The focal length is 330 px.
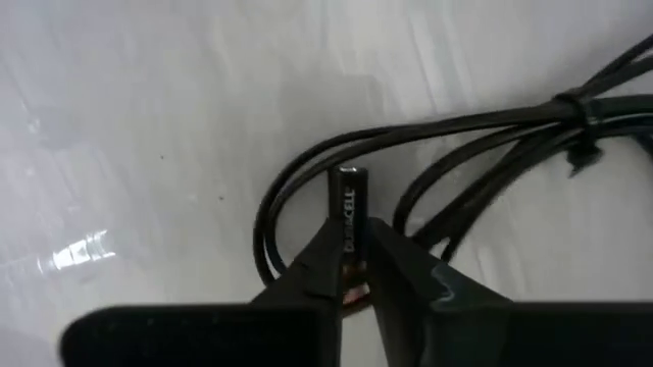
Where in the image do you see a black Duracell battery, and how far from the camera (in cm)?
(347, 199), 11.6 cm

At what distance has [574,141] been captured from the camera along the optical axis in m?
0.108

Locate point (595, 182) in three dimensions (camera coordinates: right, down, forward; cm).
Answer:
(10.2, 0.0, 12.6)

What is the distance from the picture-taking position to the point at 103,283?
14.1cm

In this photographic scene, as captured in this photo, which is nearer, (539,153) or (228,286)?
(539,153)

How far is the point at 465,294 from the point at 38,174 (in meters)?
0.160

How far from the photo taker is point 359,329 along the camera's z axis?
0.140 meters

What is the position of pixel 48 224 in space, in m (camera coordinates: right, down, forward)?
(-0.115, 0.017, 0.137)

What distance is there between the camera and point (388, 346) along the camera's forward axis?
86 millimetres

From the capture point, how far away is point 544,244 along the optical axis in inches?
5.17

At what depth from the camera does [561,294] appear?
135 mm

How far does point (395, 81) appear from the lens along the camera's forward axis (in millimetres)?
122

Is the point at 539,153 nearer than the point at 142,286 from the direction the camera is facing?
Yes

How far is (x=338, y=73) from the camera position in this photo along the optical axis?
0.122m

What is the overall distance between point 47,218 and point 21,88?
5.2 centimetres

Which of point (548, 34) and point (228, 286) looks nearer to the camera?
point (548, 34)

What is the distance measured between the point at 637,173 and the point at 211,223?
0.165 metres
